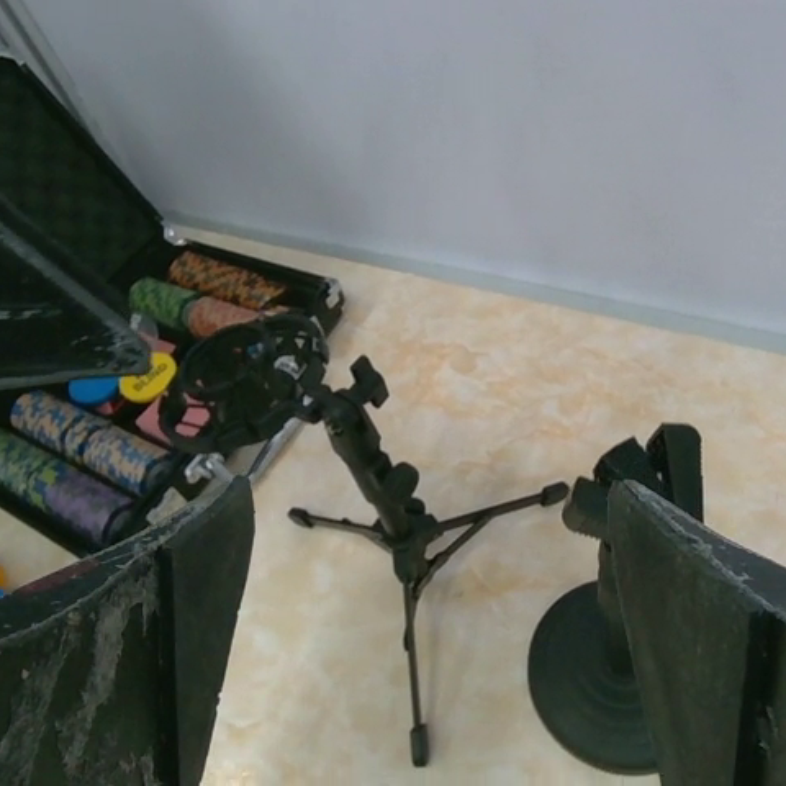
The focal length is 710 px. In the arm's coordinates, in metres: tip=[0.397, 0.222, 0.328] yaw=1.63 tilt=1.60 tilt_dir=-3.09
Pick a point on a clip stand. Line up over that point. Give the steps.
Clip stand: at (585, 695)
Where the gripper would land: below the image
Gap right in the image ≈ 0.032 m
Gap up in the image ≈ 0.055 m
Image right, in the arm's axes = (cos(yaw), sin(yaw)) = (cos(1.63), sin(1.63)) = (-0.059, 0.998)
Image up, in the arm's axes = (-sin(yaw), cos(yaw)) = (-0.998, -0.059)
Move = gap right · image right + gap up · image up = 0.032 · (-0.059, 0.998) + 0.055 · (-0.998, -0.059) = (-0.057, 0.029) m
Target = tip + move = (0.397, 0.222) + (-0.057, 0.029) = (0.340, 0.251) m
Distance to move = √((-0.057)² + 0.029²) = 0.064 m
Lined up before the move (within 0.02 m)? 0.064 ≥ 0.02, so no
